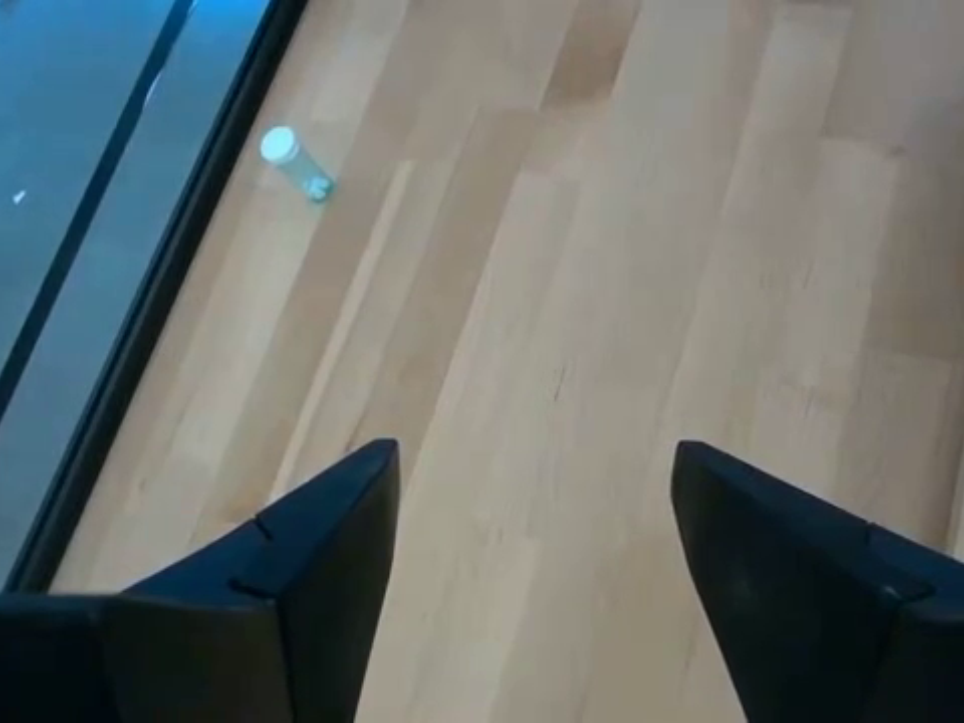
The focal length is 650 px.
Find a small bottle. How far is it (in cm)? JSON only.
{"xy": [284, 153], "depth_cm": 44.6}
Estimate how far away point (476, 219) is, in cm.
46.1
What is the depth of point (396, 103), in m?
0.510
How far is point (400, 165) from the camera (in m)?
0.492
